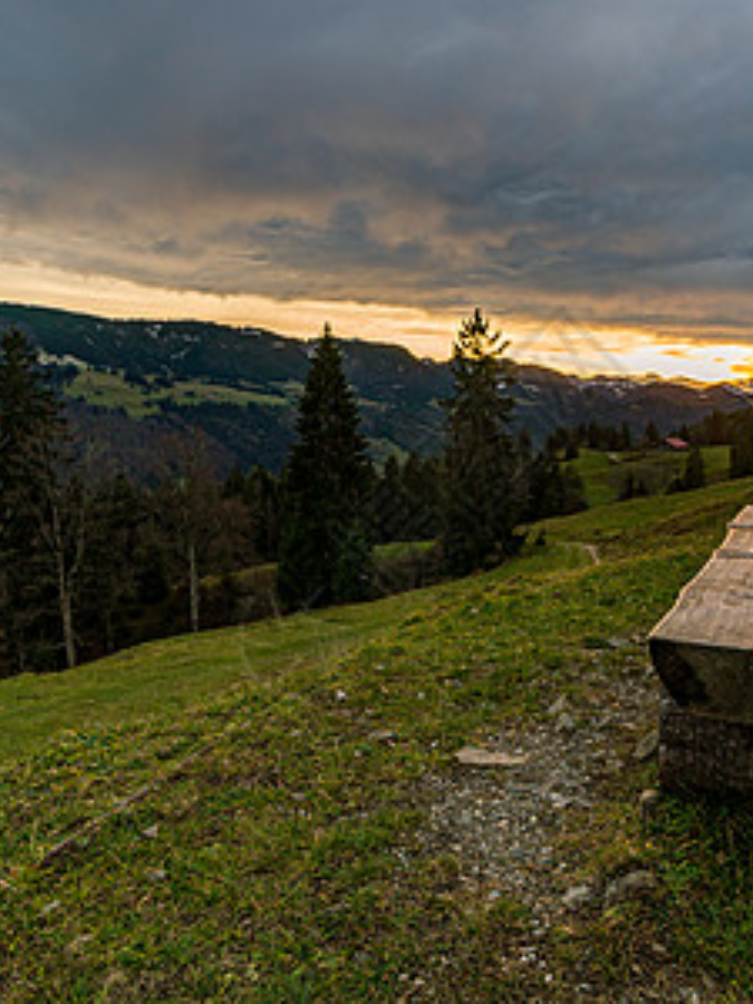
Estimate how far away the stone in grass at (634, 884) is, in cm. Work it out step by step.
Opposite edges: (603, 895), (657, 879)
Actual span ≈ 25.5 cm
Apparent span = √((657 − 603)² + (895 − 879)²) = 56 px
Focal length ≈ 650 px
Depth = focal length × actual span ÷ apparent span = 650 × 25.5 ÷ 56 = 296.0 cm
